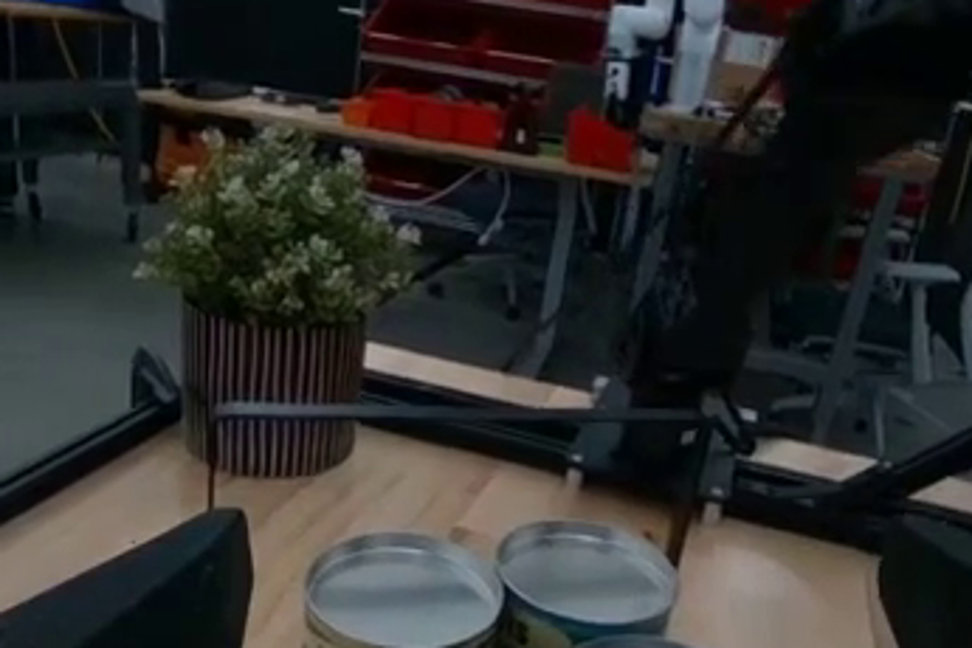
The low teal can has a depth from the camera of 13 inches.
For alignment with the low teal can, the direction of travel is right.
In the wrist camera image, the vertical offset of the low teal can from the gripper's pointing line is 5 inches down.
